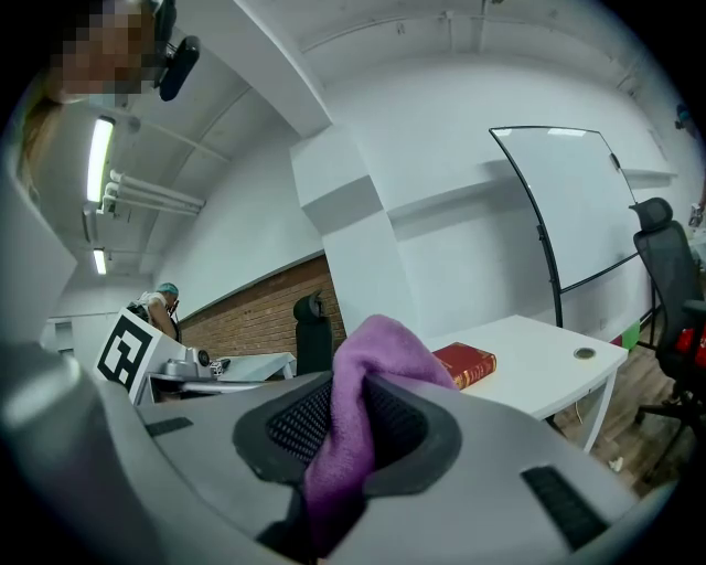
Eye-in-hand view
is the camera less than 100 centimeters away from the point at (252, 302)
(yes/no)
No

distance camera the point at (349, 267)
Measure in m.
Roughly 0.915 meters from the viewpoint.

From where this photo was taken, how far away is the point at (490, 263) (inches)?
Its depth is about 31.9 inches.

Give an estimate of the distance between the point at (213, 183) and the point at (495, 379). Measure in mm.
Around 2895 millimeters, point to point.

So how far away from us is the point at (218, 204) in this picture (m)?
Looks like 1.458 meters.

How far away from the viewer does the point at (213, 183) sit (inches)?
It's about 60.7 inches away.

